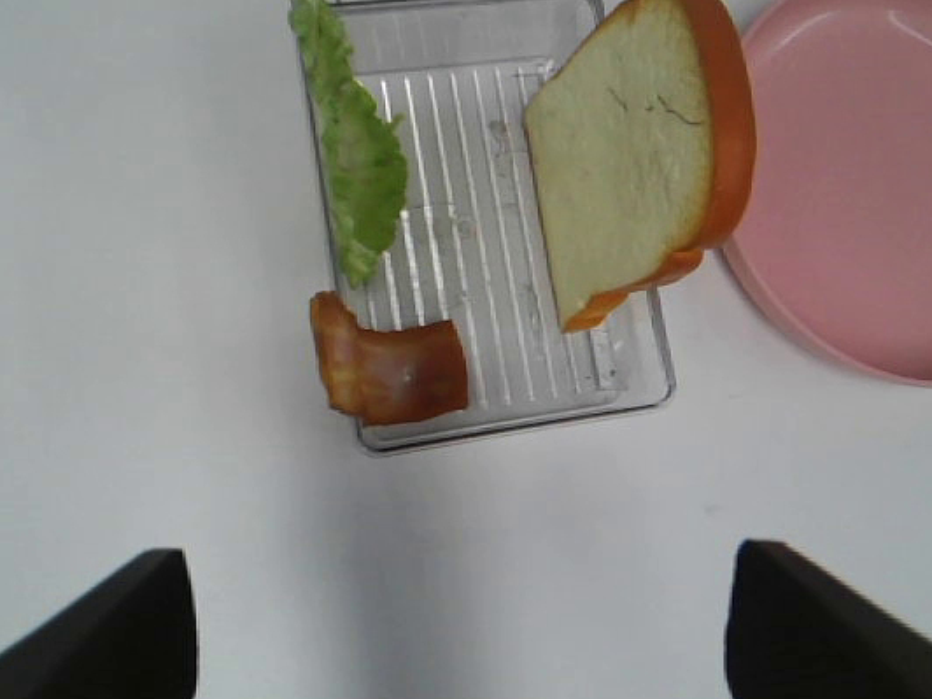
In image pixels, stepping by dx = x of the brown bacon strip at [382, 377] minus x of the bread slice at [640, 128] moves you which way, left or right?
left
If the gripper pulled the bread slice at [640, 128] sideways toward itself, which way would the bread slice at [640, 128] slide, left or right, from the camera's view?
left
